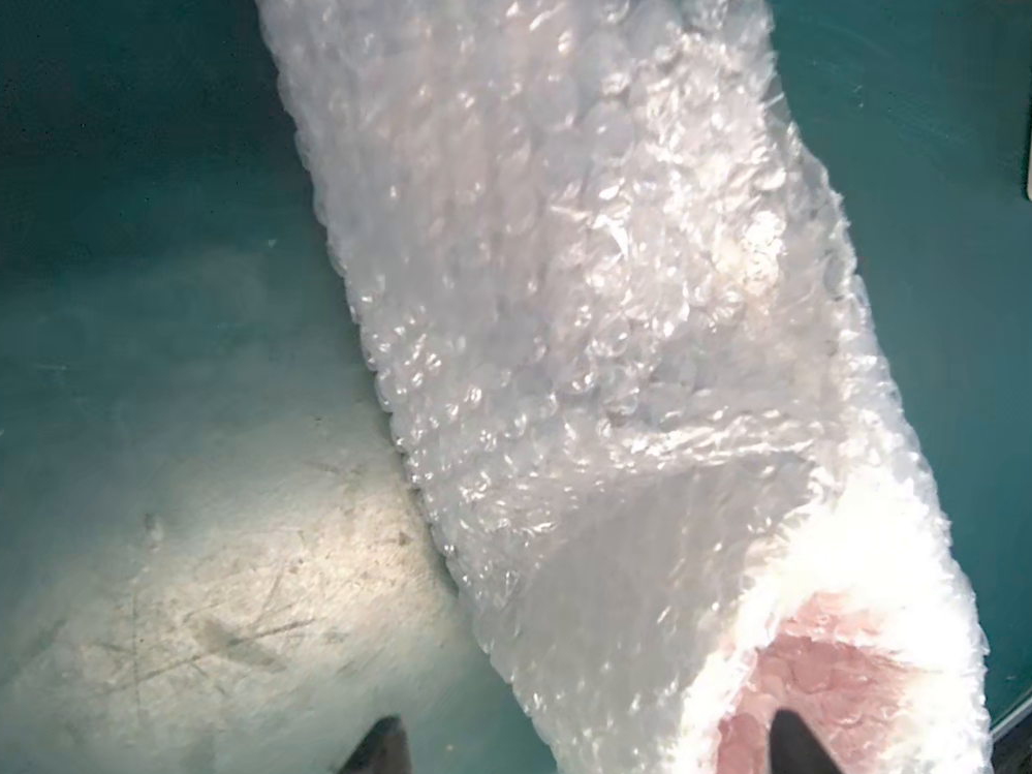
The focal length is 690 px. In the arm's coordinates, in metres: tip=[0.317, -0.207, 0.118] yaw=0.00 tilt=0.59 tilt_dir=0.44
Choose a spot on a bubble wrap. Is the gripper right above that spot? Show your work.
Bubble wrap: pixel (582, 206)
Where the gripper would land: (413, 458)
Error right in the picture ≈ 0.022 m
Error up in the picture ≈ 0.057 m
Picture right, in the arm's axes = (cos(yaw), sin(yaw)) = (cos(0.00), sin(0.00)) = (1.000, 0.000)
Picture up, in the arm's axes = (-sin(yaw), cos(yaw)) = (0.000, 1.000)
Move = error right * picture right + error up * picture up = 0.022 * (1.000, 0.000) + 0.057 * (0.000, 1.000) = (0.022, 0.057) m
Goal = tip + move = (0.317, -0.207) + (0.022, 0.057) = (0.339, -0.150) m
Distance to move = sqrt(0.022^2 + 0.057^2) = 0.061 m
Lined up (within 0.02 m)? 0.061 >= 0.02, so no
